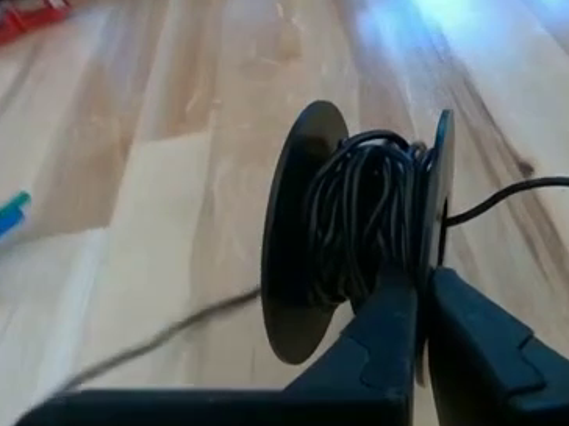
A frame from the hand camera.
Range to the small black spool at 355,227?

~11.7 centimeters.

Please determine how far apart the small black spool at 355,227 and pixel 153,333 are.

~9.2 centimeters.

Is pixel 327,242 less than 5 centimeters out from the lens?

No.

